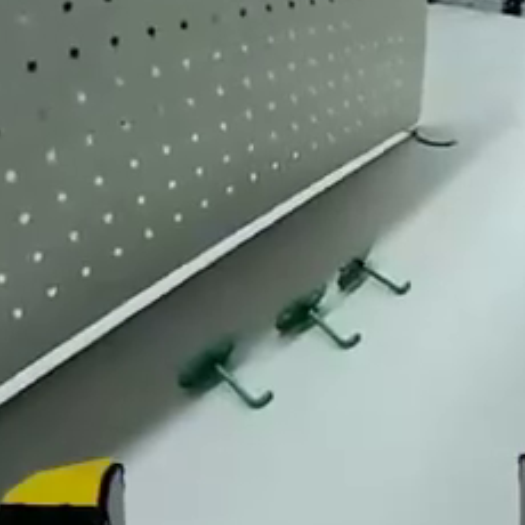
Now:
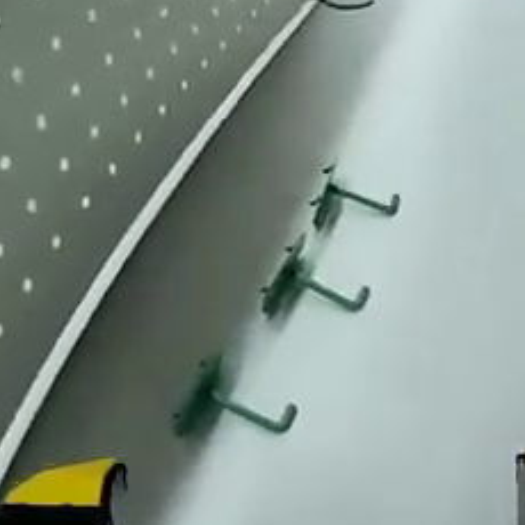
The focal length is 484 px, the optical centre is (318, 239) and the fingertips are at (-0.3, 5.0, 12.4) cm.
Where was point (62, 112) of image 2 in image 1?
[152, 162]
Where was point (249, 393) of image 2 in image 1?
[244, 377]
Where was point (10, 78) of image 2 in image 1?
[118, 126]
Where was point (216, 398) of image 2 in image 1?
[219, 371]
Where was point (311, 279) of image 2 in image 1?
[322, 320]
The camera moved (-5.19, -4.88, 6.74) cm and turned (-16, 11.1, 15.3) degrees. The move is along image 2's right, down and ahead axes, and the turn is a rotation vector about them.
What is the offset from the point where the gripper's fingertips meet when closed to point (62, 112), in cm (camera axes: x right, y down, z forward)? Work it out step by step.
Same point in image 1: (152, 162)
Lens distortion: too large to triangulate
Estimated depth ≈ 19.1 cm
Right of the camera ≈ -11.5 cm
Down from the camera ≈ -5.7 cm
Offset = (right, down, depth) − fingertips = (-11.5, -5.7, 19.1) − (-0.3, 5.0, 12.4) = (-11.2, -10.7, 6.7) cm
Would closing now pinch that exact spot? no
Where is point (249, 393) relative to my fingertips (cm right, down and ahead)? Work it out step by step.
Same point in image 1: (244, 377)
Lens distortion: small
Without the rotation = (244, 377) rotated by (16, -11.1, -15.3) degrees = (172, 269)
Shift in y = 269 − 393 = -124 px
Pixels from centre = 269 − 239 = 30 px
Depth = (focal length × move down − pixels from centre × move ahead) ÷ shift = (484 × (-4.88) − 30 × 6.74) ÷ (-124) = (-2361.92 − 202.2) ÷ (-124) = -2564.12 ÷ (-124) = 20.7 cm
Right of the camera ≈ -3.1 cm
Down from the camera ≈ 6.9 cm
Offset = (right, down, depth) − fingertips = (-3.1, 6.9, 20.7) − (-0.3, 5.0, 12.4) = (-2.8, 1.9, 8.3) cm
Would closing now pinch that exact spot? no
